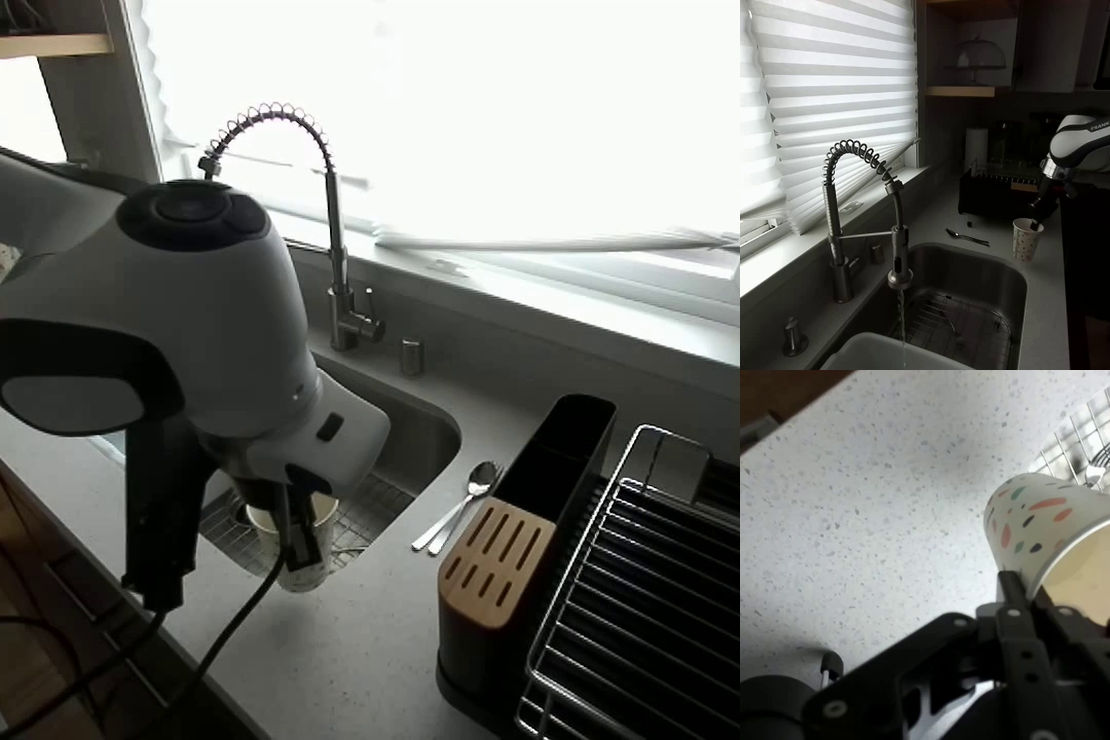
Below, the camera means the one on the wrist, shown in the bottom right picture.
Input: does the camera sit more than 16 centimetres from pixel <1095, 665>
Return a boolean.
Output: False
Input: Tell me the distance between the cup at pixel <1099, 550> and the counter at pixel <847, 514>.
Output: 16.4 centimetres
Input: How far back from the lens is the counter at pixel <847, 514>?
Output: 26.4 centimetres
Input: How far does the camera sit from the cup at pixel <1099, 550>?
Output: 20.9 centimetres
